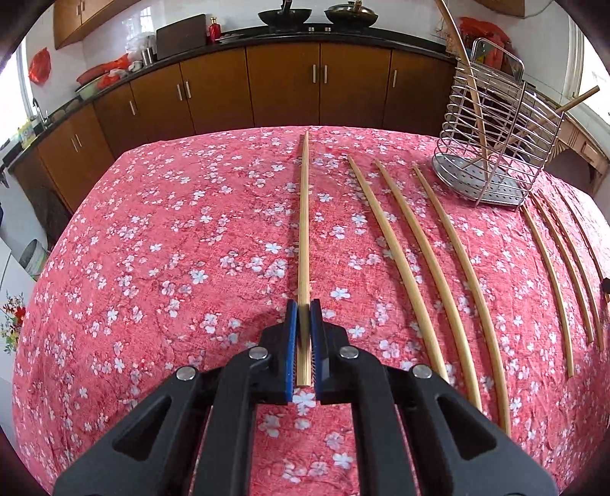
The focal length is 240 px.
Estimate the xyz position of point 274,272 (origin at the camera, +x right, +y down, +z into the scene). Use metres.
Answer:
(-0.019, 0.015, 0.145)

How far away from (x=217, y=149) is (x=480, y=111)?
0.924 feet

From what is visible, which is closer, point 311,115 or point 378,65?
point 378,65

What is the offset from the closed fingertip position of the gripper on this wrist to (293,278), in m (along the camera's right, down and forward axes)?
(-0.006, -0.016, 0.012)

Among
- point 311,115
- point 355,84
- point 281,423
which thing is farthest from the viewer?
point 311,115

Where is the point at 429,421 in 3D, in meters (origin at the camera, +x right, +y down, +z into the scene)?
(0.034, 0.048, 0.045)

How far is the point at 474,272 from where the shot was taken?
0.135 meters

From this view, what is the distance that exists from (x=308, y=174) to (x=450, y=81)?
140.9 centimetres

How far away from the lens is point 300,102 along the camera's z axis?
1.102 m

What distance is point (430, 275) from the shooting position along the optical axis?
0.464ft

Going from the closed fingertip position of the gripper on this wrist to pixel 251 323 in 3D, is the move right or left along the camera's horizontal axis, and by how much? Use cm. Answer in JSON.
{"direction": "left", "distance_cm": 2.9}

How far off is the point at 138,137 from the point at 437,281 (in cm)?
173.5

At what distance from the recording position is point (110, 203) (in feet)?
0.639

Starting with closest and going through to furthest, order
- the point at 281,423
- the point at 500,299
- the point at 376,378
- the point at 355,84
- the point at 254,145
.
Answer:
the point at 376,378 < the point at 281,423 < the point at 500,299 < the point at 254,145 < the point at 355,84

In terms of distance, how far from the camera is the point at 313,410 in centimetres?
9.5

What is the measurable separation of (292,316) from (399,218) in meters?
0.119

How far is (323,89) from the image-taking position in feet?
3.404

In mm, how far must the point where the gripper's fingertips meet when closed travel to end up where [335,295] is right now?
20

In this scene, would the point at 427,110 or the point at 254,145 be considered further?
the point at 427,110

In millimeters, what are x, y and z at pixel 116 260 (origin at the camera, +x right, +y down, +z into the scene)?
(-157, 10, 150)

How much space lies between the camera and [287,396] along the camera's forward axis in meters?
0.064

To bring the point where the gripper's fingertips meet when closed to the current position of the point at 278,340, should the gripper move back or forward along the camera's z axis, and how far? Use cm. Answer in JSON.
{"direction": "back", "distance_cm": 4.3}

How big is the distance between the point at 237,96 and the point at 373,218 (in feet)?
4.104

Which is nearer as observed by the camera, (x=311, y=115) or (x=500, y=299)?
(x=500, y=299)

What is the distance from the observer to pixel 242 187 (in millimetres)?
200

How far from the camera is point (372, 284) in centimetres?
13.9

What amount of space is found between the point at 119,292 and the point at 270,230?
0.126 meters
